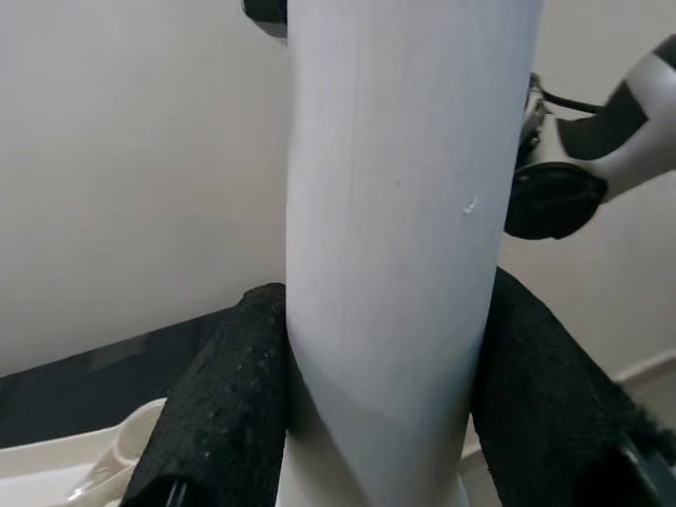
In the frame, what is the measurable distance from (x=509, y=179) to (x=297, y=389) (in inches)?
1.97

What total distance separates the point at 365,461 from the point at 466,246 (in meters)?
0.04

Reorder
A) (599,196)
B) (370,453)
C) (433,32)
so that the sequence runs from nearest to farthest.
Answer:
(433,32) < (370,453) < (599,196)

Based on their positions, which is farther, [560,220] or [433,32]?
[560,220]

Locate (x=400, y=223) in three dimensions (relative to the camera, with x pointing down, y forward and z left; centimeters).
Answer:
(-0.4, 6.0, -0.8)

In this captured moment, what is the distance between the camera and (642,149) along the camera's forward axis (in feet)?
0.83

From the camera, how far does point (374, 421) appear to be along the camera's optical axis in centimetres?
7.1

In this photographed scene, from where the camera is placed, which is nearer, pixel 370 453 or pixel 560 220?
pixel 370 453

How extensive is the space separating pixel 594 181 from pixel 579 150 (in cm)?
2.2

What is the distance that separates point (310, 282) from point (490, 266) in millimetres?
29

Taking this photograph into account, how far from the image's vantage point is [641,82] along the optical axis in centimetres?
24.7

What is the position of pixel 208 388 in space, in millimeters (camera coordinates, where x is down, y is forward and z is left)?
(19, 61, 19)

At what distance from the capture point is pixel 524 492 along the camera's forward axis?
0.06m

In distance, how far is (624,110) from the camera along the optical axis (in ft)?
0.84

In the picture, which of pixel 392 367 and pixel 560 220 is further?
pixel 560 220

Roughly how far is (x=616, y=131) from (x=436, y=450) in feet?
0.86

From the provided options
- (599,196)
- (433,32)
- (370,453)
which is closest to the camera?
(433,32)

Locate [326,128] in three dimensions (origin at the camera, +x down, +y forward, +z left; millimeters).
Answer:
(-18, 62, 2)

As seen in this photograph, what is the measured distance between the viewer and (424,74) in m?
0.06

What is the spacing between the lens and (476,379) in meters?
0.08

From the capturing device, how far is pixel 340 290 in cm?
6.5

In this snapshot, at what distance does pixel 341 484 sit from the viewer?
0.08 metres
